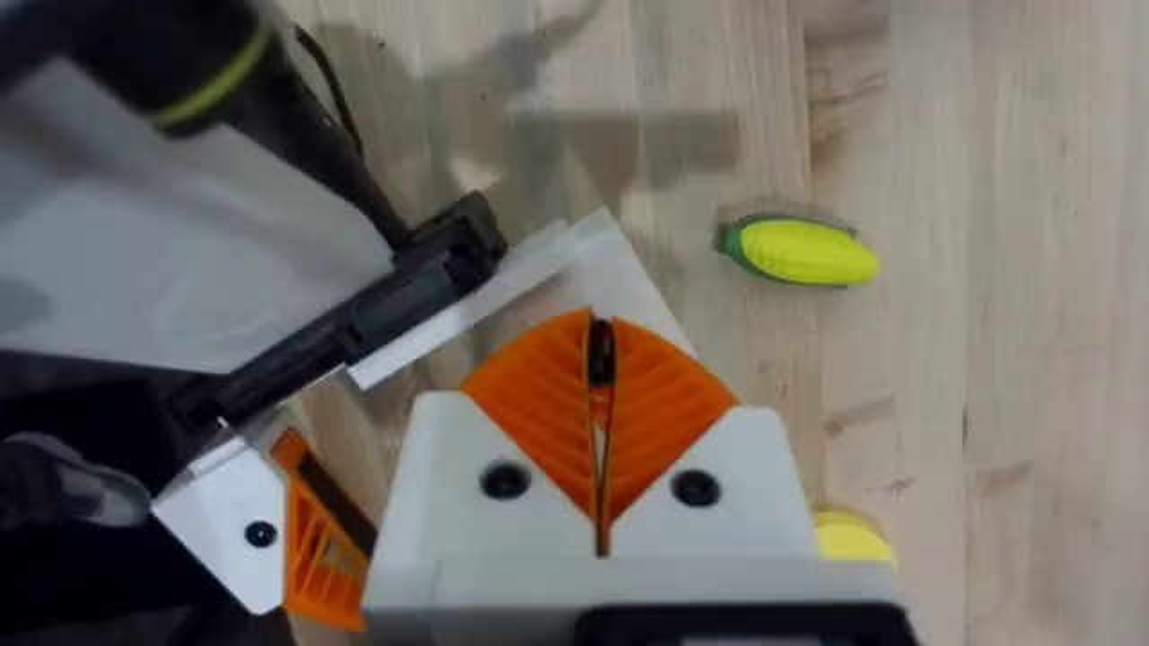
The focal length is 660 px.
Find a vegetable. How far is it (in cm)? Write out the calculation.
Location: (803, 253)
Edges: (713, 239), (878, 261)
Size in the image = √((878 − 713)² + (261 − 239)²) = 166 px
Real size ≈ 9.1 cm
Depth = focal length × real size / size in the image = 660 × 9.1 / 166 = 36.2 cm
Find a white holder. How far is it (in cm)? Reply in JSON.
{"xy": [559, 268], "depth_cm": 18.5}
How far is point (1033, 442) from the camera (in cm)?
42.7
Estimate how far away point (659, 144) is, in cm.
36.4
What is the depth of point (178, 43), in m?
0.073
